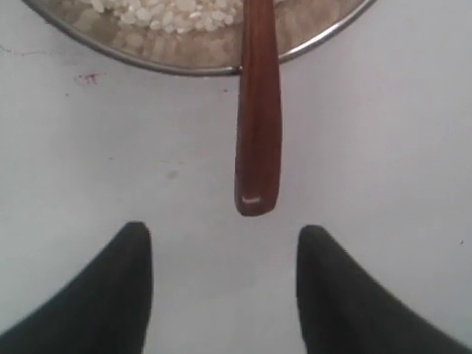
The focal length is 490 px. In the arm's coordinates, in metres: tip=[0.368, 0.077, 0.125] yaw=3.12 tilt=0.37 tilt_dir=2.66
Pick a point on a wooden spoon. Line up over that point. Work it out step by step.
Wooden spoon: at (259, 143)
Going straight down, the gripper lands at: (137, 96)
Offset right in the picture: about 0.026 m
Offset up in the picture: about 0.013 m (as if seen from straight overhead; perspective puts the point's pixel below the landing spot)
Picture right, in the arm's axes = (cos(yaw), sin(yaw)) = (cos(3.12), sin(3.12)) = (-1.000, 0.022)
Picture up, in the arm's axes = (-sin(yaw), cos(yaw)) = (-0.022, -1.000)
Move = offset right * picture right + offset up * picture up = 0.026 * (-1.000, 0.022) + 0.013 * (-0.022, -1.000) = (-0.026, -0.012) m
Goal = tip + move = (0.368, 0.077) + (-0.026, -0.012) = (0.342, 0.065) m
Distance to move = sqrt((-0.026)^2 + (-0.012)^2) = 0.029 m
Lined up already (within 0.02 m)? 0.029 >= 0.02, so no
